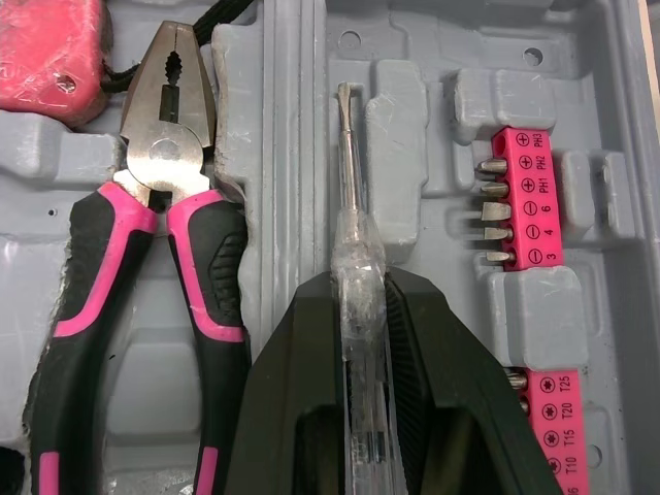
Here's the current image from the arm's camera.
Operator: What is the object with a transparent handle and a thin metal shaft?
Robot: A screwdriver
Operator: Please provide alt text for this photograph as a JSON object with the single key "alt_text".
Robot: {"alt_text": "A grey tool case holding hand tools with pink accents, seen from above with a dark gripper in the foreground."}
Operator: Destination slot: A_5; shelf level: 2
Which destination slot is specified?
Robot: A_5
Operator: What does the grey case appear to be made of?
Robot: The grey case appears to be made of moulded plastic.
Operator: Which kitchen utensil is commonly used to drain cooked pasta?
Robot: A colander
Operator: Could you estimate how far the pliers seen at [165, 114] is from the camera?
Robot: around 4.7 inches
